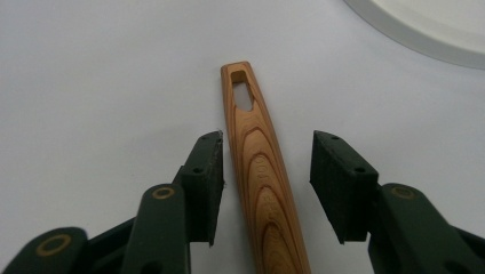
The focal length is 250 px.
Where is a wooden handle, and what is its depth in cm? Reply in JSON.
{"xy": [263, 185], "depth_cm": 10.8}
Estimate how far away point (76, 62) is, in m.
0.138
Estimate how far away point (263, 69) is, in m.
0.134
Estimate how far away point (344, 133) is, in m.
0.125
